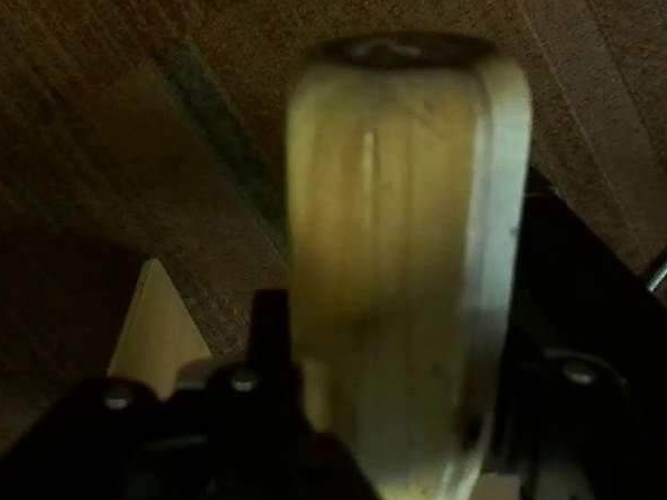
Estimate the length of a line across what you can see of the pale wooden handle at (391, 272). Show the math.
True span: about 3.5 cm
Opposite edges: (290, 264), (512, 283)
Span in pixels = sqrt((512 - 290)^2 + (283 - 264)^2) = 223 px
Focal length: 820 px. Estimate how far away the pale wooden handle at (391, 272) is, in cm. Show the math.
Depth = focal length * true span / span in pixels = 820 * 3.5 / 223 = 12.9 cm
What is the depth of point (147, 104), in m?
1.00
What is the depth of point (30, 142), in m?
1.02
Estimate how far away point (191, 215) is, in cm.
106.2
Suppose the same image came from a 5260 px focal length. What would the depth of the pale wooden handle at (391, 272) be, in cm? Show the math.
Depth = focal length * true span / span in pixels = 5260 * 3.5 / 223 = 82.6 cm
